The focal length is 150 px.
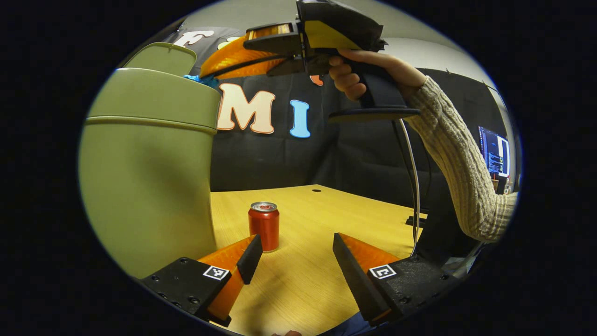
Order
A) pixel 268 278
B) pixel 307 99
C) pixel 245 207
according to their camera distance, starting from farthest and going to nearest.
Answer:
1. pixel 307 99
2. pixel 245 207
3. pixel 268 278

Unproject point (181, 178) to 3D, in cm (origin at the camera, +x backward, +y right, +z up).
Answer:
(-8.4, -8.3, -0.6)

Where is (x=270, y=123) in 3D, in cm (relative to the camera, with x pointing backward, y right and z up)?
(-76.1, -14.3, 29.1)

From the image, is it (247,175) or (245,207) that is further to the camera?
(247,175)

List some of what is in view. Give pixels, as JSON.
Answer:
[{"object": "knitted sleeve", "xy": [459, 161]}]

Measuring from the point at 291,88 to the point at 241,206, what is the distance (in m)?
0.840

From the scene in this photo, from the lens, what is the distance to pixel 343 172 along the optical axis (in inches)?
41.41

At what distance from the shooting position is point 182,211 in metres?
0.083

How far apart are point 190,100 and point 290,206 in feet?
1.578

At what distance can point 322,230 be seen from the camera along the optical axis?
12.83 inches

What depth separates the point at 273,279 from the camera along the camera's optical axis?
0.491ft

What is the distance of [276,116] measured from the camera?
0.780 metres

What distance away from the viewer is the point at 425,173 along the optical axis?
666mm

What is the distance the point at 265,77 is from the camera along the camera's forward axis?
0.702 meters

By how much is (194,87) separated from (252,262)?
0.164 metres

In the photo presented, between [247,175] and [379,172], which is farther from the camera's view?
[379,172]

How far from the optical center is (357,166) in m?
0.953

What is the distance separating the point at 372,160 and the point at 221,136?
0.865 m
